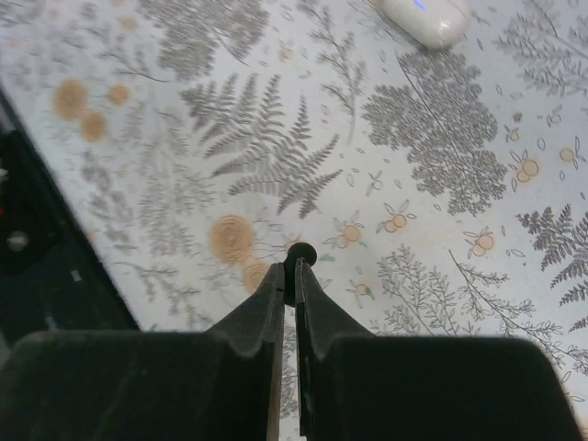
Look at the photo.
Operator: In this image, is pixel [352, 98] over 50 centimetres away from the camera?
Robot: No.
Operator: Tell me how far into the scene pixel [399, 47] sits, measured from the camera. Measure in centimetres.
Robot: 27.4
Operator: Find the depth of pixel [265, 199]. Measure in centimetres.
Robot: 29.3
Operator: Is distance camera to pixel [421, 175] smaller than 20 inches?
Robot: Yes.
